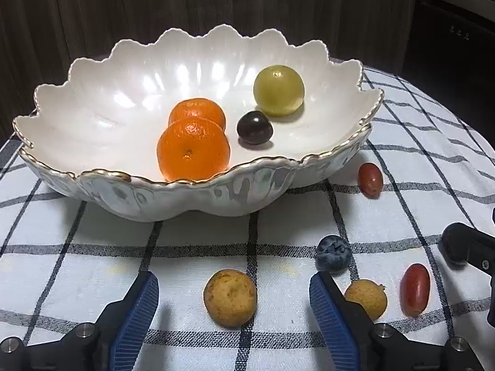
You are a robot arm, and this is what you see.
Prompt: Which object has less sideways clearance from the picture's right border, the tan longan or the oblong red fruit located at (414, 289)?
Response: the oblong red fruit

Prompt: Towing the pale green fruit located at (278, 90) and the blueberry away from the lens together, is the pale green fruit located at (278, 90) the trailing one?
Response: no

Prompt: If the camera swivels sideways, in which direction, right or left, is the blueberry lost before it is ever centred?
Response: left

Prompt: Is it correct to say that the blueberry sits nearer to the camera than the pale green fruit located at (278, 90)?
Response: yes

Prompt: If the picture were gradually cropped from its left side, which of the blueberry or the tan longan would survive longer?
Response: the blueberry

